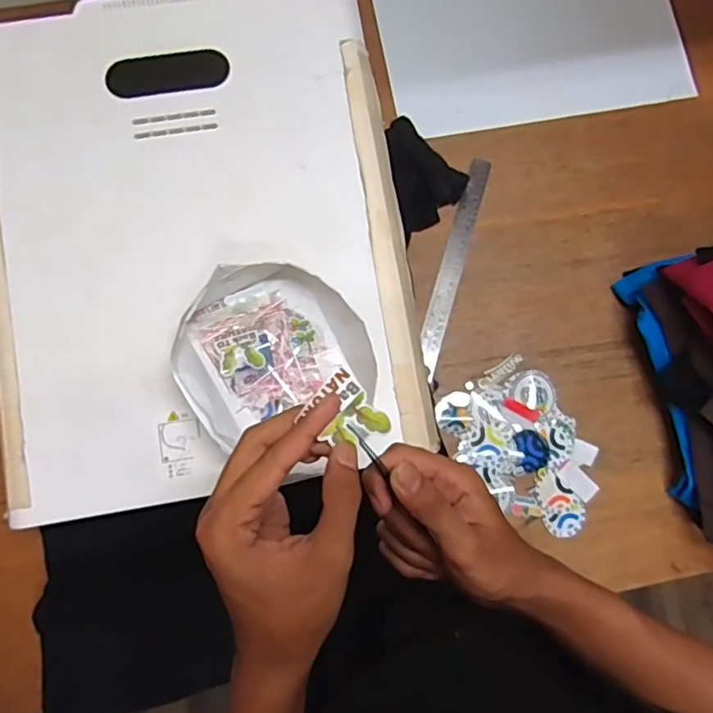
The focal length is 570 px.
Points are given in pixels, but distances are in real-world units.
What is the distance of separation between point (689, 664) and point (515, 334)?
43.5 cm

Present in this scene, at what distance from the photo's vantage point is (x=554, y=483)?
2.284ft

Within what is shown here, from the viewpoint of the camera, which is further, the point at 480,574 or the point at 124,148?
the point at 124,148

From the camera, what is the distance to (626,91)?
0.857 meters

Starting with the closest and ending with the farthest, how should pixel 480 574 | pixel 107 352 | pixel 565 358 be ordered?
1. pixel 480 574
2. pixel 107 352
3. pixel 565 358

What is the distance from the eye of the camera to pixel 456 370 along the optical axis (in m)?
0.724

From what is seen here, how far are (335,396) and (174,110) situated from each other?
42.0 cm

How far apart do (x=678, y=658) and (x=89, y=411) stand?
50.8 centimetres

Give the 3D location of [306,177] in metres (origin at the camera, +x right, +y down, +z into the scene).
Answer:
(-0.049, -0.179, 0.582)

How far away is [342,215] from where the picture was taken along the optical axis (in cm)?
57.8

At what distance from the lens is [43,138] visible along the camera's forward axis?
584 mm

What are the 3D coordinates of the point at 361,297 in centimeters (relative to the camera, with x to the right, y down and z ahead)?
(0.6, -5.7, 56.4)

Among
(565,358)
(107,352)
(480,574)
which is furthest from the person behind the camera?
(565,358)

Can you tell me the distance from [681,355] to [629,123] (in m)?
0.343

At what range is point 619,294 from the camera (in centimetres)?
72.8

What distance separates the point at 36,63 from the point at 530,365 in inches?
25.09

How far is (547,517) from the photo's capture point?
690mm

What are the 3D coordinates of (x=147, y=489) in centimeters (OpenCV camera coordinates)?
(-19.2, 12.2, 52.7)

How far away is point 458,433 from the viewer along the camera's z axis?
707 mm

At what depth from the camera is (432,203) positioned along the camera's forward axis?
0.748 m

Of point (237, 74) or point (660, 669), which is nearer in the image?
point (660, 669)

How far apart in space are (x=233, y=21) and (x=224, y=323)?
318 millimetres
